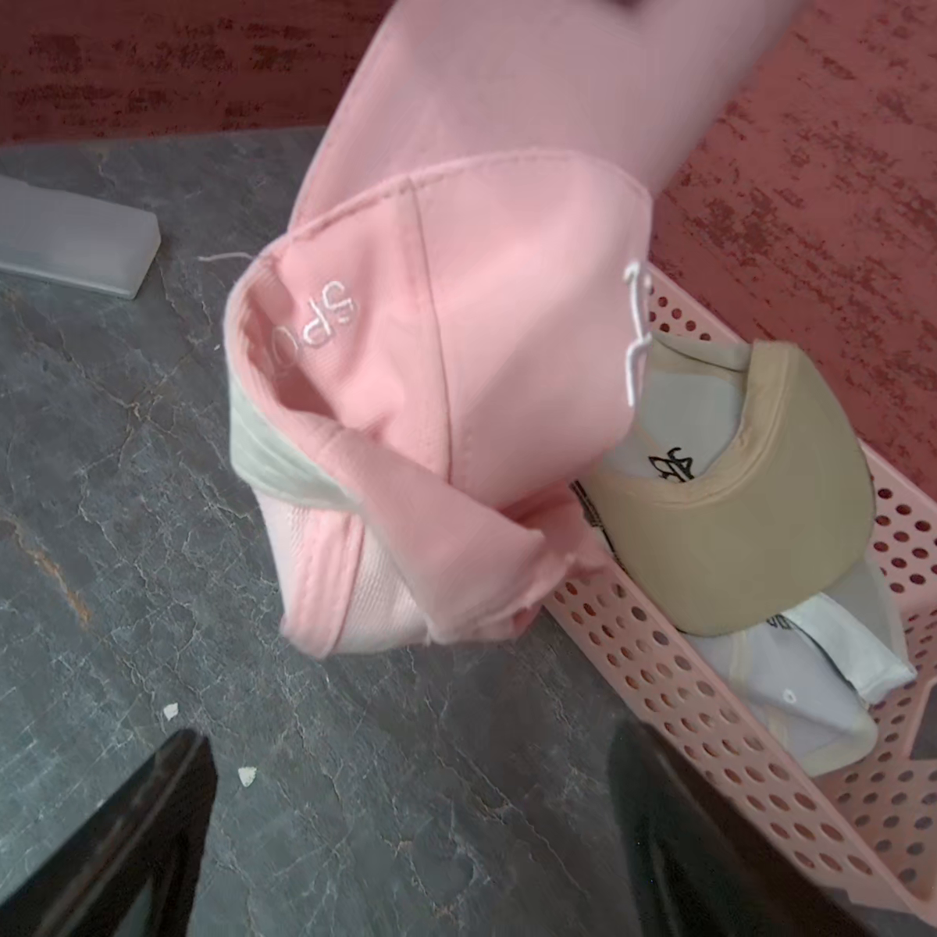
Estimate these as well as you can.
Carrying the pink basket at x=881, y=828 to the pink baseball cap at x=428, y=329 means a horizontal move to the left in the frame.
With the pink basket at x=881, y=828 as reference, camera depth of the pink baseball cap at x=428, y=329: closer.
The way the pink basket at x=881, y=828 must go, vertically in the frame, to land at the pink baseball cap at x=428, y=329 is up.
